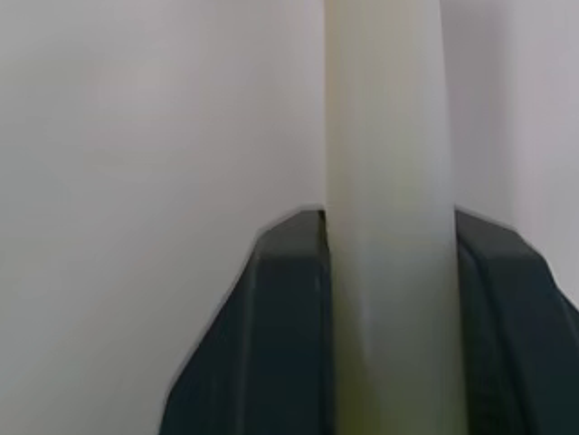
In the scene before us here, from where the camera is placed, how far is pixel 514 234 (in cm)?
7.9

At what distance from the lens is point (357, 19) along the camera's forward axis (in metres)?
0.088

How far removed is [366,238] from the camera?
7.8 centimetres

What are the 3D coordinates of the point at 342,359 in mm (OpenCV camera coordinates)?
(6, 15, 75)

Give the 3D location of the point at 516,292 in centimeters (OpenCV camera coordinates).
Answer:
(2.2, 0.7, 6.9)

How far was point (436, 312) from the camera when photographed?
75 mm

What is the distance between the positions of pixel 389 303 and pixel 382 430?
1.3cm

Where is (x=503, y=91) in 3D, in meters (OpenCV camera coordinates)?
(0.043, -0.025, 0.142)

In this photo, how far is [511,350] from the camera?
0.209 ft

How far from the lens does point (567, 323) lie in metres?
0.066

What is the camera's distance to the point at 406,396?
73 millimetres

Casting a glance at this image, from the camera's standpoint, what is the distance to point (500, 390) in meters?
0.063

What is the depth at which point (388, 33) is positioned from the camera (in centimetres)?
8.7
